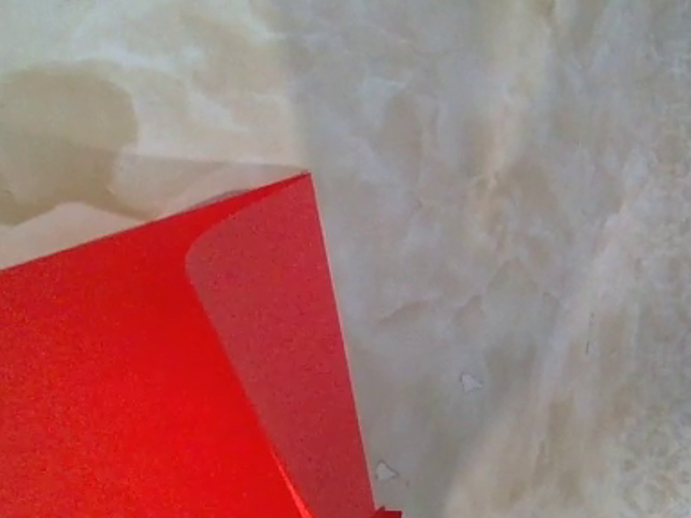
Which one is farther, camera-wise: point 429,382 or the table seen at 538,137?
When point 429,382 and the table seen at 538,137 are compared by camera distance, the farther is the table seen at 538,137.
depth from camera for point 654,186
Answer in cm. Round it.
Relative to the camera, point 654,186 sits at a depth of 40 cm.
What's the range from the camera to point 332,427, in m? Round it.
Point 332,427 has a depth from the camera of 0.18 m.
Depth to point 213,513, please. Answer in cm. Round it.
From where the picture was taken, point 213,513 is about 15 cm away.
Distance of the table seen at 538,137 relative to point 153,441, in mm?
Going straight from point 153,441 to the table seen at 538,137 covers 197 mm.
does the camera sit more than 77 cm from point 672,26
nope
